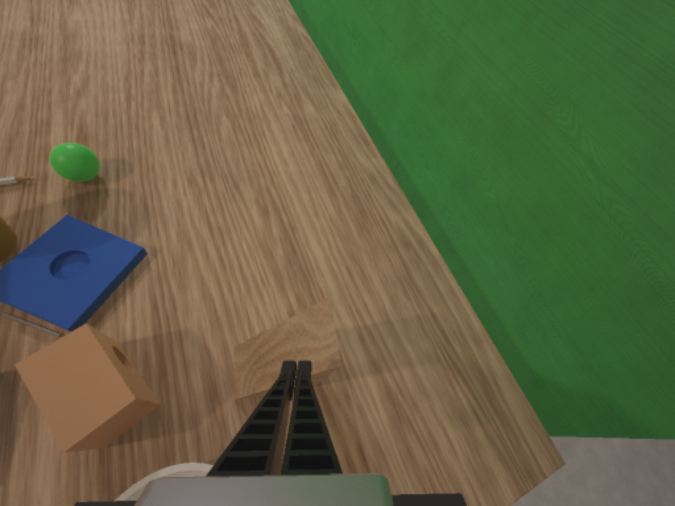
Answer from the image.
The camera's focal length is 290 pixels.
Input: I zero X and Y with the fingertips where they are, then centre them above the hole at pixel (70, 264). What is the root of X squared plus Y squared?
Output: approximately 24.1 centimeters
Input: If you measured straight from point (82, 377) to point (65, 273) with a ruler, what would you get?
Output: approximately 13.7 centimeters
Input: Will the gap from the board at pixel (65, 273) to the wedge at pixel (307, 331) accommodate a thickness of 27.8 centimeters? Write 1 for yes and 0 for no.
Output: 0
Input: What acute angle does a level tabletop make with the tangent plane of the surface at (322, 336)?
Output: approximately 57 degrees
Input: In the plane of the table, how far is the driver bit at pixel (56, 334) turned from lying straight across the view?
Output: approximately 17 degrees
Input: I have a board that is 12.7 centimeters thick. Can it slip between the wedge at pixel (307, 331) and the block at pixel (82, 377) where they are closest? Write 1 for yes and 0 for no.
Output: 0
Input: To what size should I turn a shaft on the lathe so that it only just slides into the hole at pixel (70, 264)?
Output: approximately 3.2 centimeters
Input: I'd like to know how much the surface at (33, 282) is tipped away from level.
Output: approximately 0 degrees
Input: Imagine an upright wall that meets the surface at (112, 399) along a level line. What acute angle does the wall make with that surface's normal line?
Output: approximately 0 degrees
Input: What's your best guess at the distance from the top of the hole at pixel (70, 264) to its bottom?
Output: approximately 0.7 centimeters
